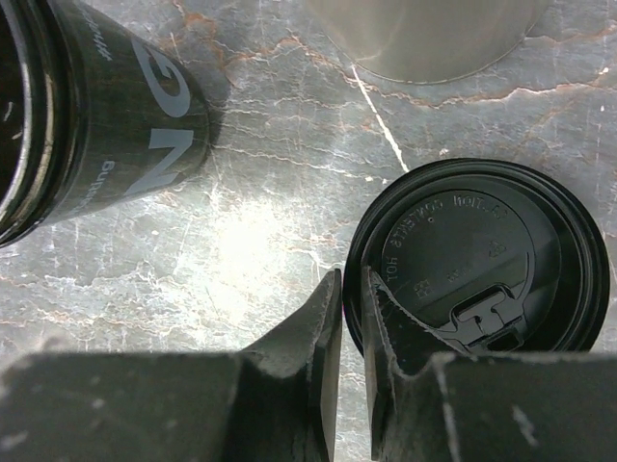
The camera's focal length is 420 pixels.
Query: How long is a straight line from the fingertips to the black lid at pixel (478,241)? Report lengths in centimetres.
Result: ~5.4 centimetres
